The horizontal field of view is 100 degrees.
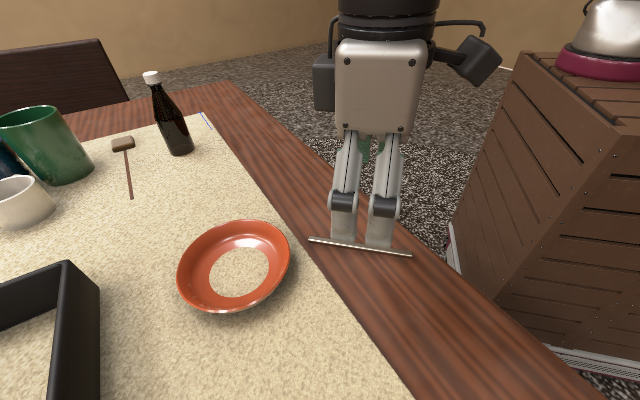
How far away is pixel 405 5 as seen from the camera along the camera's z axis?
0.149 m

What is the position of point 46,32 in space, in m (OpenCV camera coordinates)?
(-2.979, -1.824, 2.952)

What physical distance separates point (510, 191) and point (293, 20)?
179.40 inches

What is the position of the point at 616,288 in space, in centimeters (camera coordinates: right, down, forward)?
(68.1, 20.3, 62.3)

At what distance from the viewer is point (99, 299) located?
333 mm

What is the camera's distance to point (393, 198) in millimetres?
192

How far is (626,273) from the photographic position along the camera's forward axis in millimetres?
588

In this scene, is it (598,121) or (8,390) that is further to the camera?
(598,121)

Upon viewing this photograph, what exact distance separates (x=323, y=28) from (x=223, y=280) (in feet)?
16.899

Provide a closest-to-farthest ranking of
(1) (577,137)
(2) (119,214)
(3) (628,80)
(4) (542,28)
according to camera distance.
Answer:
(2) (119,214) < (1) (577,137) < (3) (628,80) < (4) (542,28)

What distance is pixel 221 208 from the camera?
1.476 feet

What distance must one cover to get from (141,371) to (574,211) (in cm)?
72.4

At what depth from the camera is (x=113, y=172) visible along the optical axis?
1.774ft

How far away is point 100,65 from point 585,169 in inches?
61.89

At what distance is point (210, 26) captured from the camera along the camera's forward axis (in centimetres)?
370.2

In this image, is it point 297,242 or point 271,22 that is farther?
point 271,22

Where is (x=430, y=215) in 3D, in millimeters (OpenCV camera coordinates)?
(607, 85, 1488)

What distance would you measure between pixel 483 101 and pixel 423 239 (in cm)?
197.3

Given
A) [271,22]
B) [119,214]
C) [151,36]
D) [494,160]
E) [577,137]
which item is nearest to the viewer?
[119,214]

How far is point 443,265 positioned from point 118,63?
445.1 cm

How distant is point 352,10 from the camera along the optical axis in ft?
0.523

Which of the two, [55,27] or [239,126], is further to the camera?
[55,27]

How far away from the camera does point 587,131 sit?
485 mm
